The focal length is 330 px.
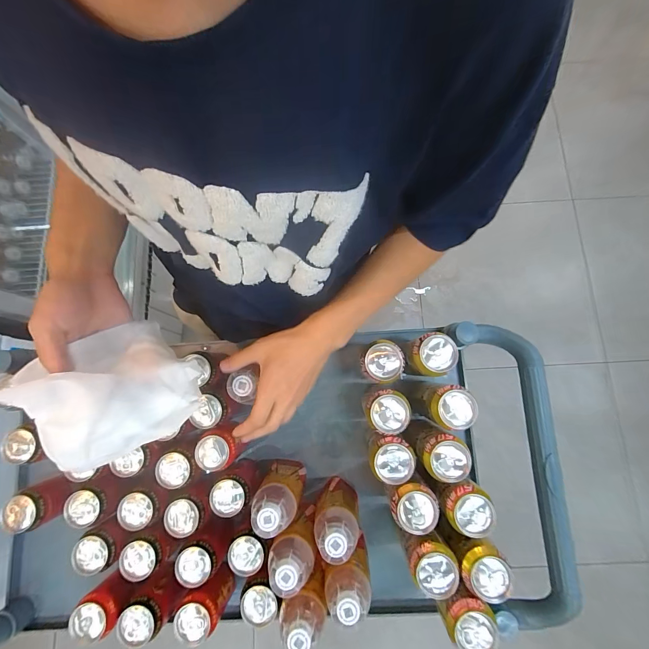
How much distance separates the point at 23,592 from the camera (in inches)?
22.91

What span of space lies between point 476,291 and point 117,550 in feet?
5.705

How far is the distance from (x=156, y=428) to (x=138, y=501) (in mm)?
244

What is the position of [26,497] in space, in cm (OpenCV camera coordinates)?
(-46.7, 27.1, 51.5)

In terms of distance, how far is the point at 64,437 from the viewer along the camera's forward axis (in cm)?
30.2

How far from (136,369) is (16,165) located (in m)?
0.982

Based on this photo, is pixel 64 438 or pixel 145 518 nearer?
pixel 64 438

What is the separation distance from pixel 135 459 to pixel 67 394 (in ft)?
0.897

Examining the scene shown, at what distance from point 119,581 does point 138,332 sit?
0.419m

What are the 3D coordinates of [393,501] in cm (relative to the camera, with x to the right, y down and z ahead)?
(9.6, 24.7, 45.8)

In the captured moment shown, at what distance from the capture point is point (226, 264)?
0.323 meters

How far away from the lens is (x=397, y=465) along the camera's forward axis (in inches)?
17.89

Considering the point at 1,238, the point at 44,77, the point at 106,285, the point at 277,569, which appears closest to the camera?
the point at 44,77

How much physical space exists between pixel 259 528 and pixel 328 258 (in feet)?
1.201

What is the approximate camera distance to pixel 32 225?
0.937 m

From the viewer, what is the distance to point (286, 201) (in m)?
0.246

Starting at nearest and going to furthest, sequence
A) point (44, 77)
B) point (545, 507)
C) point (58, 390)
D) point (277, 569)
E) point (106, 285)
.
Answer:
point (44, 77)
point (58, 390)
point (106, 285)
point (277, 569)
point (545, 507)

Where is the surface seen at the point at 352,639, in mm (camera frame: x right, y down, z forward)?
(119, 1342, 1397)

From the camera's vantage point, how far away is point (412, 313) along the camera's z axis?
1579mm

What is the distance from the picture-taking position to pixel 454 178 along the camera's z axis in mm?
269

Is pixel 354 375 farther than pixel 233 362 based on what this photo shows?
Yes

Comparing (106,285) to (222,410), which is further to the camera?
(222,410)

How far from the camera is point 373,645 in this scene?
4.593ft
